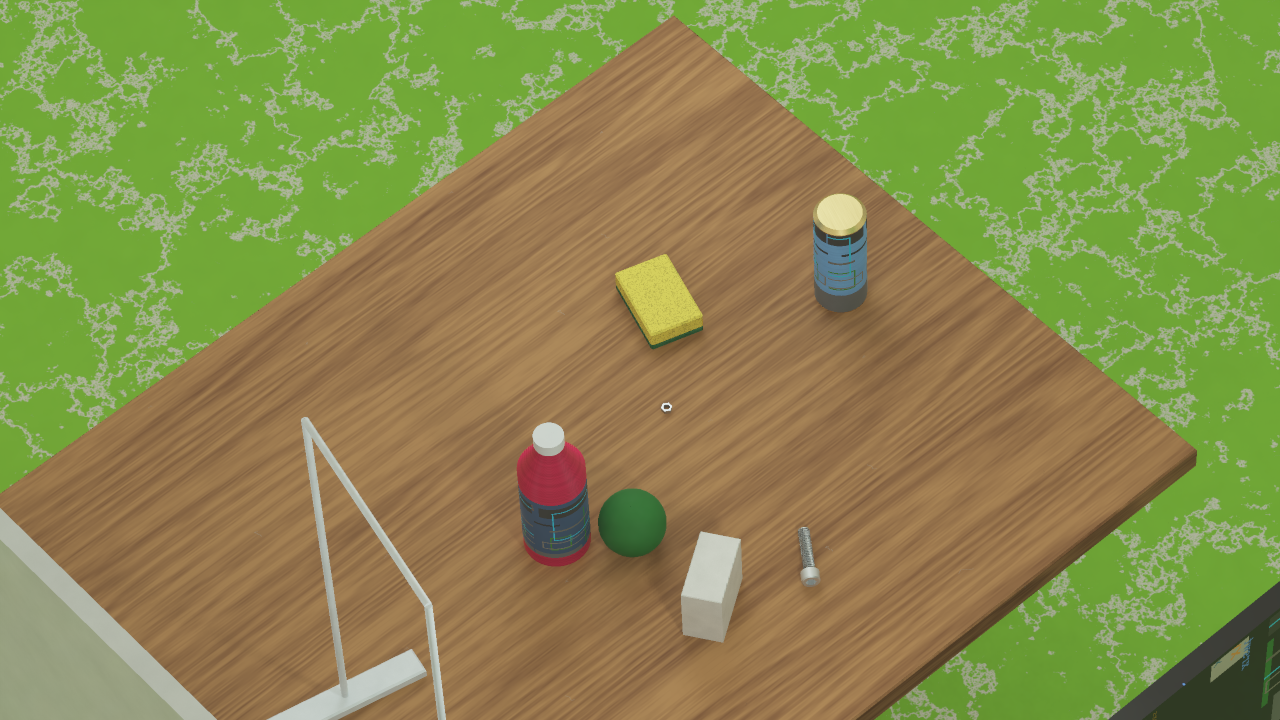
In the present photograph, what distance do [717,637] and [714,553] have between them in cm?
8.3

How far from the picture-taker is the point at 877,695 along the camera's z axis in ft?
17.143

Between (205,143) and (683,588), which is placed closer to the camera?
(683,588)

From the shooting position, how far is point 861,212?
5.403 m

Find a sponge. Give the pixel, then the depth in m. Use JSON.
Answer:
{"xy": [659, 301], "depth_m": 5.484}

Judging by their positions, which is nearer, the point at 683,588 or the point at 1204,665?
the point at 1204,665

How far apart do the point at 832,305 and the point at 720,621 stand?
40.8 cm

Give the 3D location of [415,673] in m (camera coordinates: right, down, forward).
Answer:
(-0.214, 0.299, 5.245)

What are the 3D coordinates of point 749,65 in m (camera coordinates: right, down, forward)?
(0.132, -0.356, 6.634)

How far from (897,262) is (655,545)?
436 millimetres

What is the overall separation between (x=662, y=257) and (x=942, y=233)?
1.012 metres

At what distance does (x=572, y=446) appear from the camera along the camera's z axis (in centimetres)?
525.0

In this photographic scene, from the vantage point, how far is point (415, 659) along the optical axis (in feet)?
17.240

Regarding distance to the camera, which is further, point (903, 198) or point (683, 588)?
point (903, 198)

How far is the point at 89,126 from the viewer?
661.5 cm

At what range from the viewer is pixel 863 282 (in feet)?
17.956

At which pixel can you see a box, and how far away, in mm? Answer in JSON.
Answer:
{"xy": [711, 587], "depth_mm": 5223}

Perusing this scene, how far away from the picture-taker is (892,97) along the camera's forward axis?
6.596 m

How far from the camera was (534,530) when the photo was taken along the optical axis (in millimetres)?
5288
